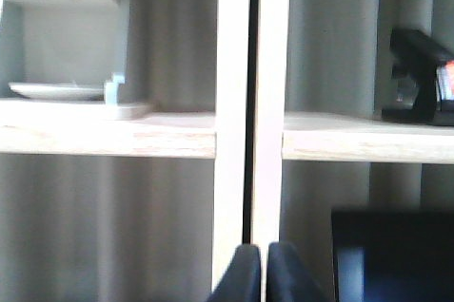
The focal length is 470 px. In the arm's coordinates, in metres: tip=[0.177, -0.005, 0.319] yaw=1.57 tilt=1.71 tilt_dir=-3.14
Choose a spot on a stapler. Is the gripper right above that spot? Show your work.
Stapler: at (435, 91)
Spot straight below the gripper: (261, 276)
Error right in the picture ~ 0.142 m
Error up in the picture ~ 0.258 m
Picture right, in the arm's axes = (cos(yaw), sin(yaw)) = (cos(1.57), sin(1.57)) = (0.001, 1.000)
Picture up, in the arm's axes = (-sin(yaw), cos(yaw)) = (-1.000, 0.001)
Move = error right * picture right + error up * picture up = 0.142 * (0.001, 1.000) + 0.258 * (-1.000, 0.001) = (-0.258, 0.142) m
Goal = tip + move = (0.177, -0.005) + (-0.258, 0.142) = (-0.081, 0.137) m
Length of the move = sqrt((-0.258)**2 + 0.142**2) = 0.294 m
Lined up (within 0.02 m)? 0.294 >= 0.02, so no
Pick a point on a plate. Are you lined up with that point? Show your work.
Plate: at (60, 91)
Spot straight below the gripper: (261, 276)
Error right in the picture ~ -0.158 m
Error up in the picture ~ 0.282 m
Picture right, in the arm's axes = (cos(yaw), sin(yaw)) = (cos(1.57), sin(1.57)) = (0.001, 1.000)
Picture up, in the arm's axes = (-sin(yaw), cos(yaw)) = (-1.000, 0.001)
Move = error right * picture right + error up * picture up = -0.158 * (0.001, 1.000) + 0.282 * (-1.000, 0.001) = (-0.282, -0.158) m
Goal = tip + move = (0.177, -0.005) + (-0.282, -0.158) = (-0.105, -0.163) m
Length of the move = sqrt((-0.282)**2 + (-0.158)**2) = 0.323 m
Lined up (within 0.02 m)? 0.323 >= 0.02, so no
